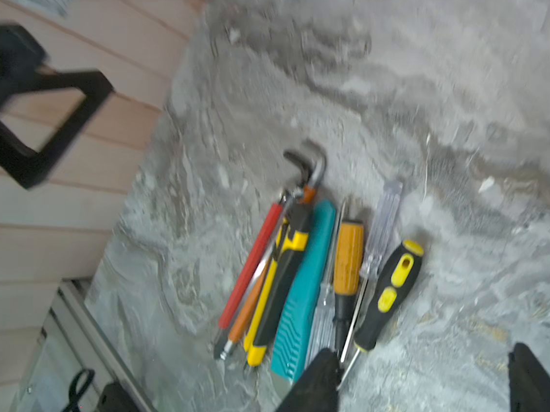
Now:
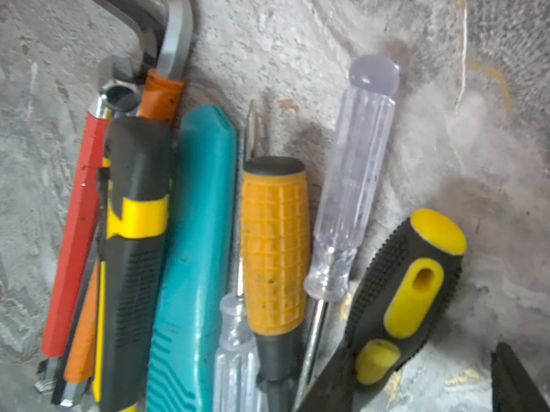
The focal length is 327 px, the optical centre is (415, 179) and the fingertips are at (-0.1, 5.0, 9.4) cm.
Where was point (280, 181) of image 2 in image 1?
[355, 226]
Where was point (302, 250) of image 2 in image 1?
[359, 256]
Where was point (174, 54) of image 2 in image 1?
[315, 179]
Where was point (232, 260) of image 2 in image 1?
[325, 268]
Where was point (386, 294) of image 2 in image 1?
[391, 269]
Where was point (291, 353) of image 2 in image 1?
[349, 306]
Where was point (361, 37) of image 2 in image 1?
[389, 174]
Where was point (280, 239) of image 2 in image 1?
[352, 250]
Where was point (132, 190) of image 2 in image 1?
[299, 227]
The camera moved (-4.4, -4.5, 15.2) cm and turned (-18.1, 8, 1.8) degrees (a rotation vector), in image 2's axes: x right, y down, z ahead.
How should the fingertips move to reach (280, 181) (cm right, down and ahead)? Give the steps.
In image 1: (355, 226)
Lens distortion: small, but non-square pixels can throw off triangulation
Depth by eye ≈ 10.4 cm
Right of the camera = (x - centre x) · depth / focal length = (280 - 415) · 10.4 / 327 = -4.3 cm
Down from the camera = (y - centre y) · depth / focal length = (181 - 179) · 10.4 / 327 = 0.1 cm
From the fingertips = (right, down, depth) - fingertips = (-4.3, 0.1, 10.4) - (-0.1, 5.0, 9.4) = (-4.2, -4.9, 1.0) cm
Between the fingers? no
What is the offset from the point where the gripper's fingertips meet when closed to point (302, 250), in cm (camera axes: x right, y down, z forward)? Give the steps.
In image 1: (359, 256)
Lens distortion: small
Without the rotation = (359, 256) rotated by (18.1, -8, -1.8) degrees = (313, 154)
Shift in y = 154 - 250 = -96 px
Pixels from centre = 154 - 179 = -25 px
Depth = (focal length · move down - pixels from centre · move ahead) / shift = (327 · (-4.5) - (-25) · 15.2) / (-96) = (-1471.5 - (-380)) / (-96) = -1091.5 / (-96) = 11.4 cm
Right of the camera ≈ -3.9 cm
Down from the camera ≈ 2.3 cm
From the fingertips = (right, down, depth) - fingertips = (-3.9, 2.3, 11.4) - (-0.1, 5.0, 9.4) = (-3.8, -2.7, 2.0) cm
Between the fingers? no
